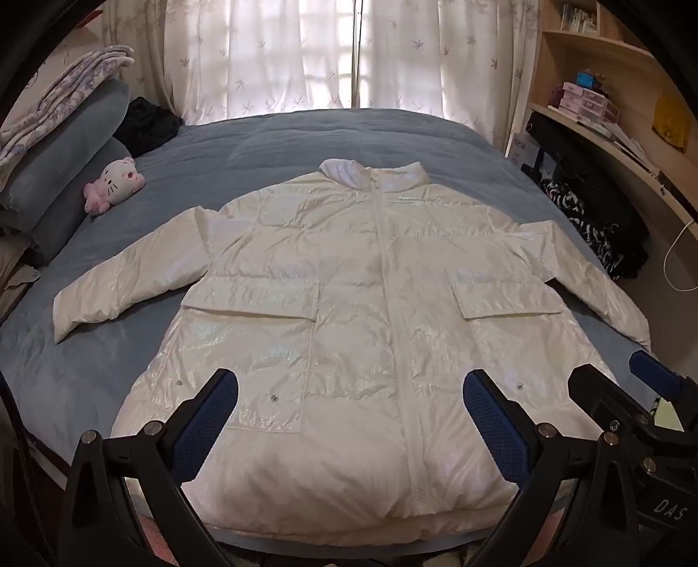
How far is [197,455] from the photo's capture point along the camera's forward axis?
6.7 cm

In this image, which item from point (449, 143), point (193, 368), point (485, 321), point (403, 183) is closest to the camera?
point (193, 368)

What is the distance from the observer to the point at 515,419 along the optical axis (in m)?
0.068

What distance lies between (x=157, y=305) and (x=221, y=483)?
303mm

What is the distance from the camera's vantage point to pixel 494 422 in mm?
76

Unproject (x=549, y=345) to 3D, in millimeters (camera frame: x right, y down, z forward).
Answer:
(262, 62, 277)

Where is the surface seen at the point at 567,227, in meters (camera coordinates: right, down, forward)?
(0.610, -0.193, 0.551)

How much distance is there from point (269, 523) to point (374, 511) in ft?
0.256

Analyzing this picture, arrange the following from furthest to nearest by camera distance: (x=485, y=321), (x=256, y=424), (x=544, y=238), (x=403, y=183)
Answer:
1. (x=403, y=183)
2. (x=544, y=238)
3. (x=485, y=321)
4. (x=256, y=424)

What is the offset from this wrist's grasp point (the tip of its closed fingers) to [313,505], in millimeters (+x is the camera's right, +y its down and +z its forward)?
(-24, 116, 24)

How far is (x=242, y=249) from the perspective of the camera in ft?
1.250

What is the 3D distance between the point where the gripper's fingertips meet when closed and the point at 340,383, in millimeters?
132

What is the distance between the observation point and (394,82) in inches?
41.32

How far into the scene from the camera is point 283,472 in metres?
0.173

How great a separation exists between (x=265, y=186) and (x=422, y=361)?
0.530m

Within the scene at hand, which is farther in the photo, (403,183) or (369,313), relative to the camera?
(403,183)

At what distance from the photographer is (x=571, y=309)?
349 mm

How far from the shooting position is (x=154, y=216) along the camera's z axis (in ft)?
1.731

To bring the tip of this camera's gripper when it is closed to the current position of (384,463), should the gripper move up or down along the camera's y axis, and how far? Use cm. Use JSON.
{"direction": "down", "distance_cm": 9.6}

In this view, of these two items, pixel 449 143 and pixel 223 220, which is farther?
pixel 449 143

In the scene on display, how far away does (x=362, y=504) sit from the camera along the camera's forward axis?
6.15 inches

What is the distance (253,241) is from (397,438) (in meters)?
0.336

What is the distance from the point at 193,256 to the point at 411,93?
1.351 meters

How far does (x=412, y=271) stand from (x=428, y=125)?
0.960 m

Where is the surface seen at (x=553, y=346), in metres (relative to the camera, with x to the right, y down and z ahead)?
(0.270, 0.063, 0.276)

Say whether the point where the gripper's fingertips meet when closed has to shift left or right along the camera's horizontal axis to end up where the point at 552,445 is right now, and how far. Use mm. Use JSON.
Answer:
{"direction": "right", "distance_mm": 60}

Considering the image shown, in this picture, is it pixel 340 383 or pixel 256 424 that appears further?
pixel 340 383
